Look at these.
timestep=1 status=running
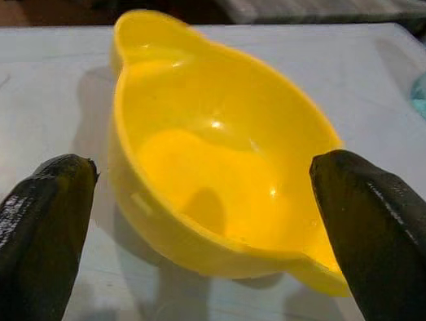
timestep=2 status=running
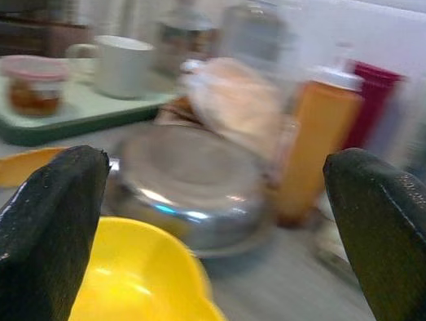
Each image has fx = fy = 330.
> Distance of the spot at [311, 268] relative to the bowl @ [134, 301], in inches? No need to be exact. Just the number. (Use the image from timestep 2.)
6
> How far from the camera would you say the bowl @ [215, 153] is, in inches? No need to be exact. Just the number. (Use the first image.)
8
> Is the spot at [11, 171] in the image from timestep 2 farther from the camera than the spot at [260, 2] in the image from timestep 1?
no
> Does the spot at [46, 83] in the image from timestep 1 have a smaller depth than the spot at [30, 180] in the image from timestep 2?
no
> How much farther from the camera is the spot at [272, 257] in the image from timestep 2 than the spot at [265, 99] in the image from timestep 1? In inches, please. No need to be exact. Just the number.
4
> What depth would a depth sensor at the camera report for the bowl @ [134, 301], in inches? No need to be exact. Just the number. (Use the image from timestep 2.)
9
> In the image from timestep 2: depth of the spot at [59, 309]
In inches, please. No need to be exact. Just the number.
3
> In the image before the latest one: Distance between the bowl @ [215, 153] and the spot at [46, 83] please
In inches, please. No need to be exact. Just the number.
4
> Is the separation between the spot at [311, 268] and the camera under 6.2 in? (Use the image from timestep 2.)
no
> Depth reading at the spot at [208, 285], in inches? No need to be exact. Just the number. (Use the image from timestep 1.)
6
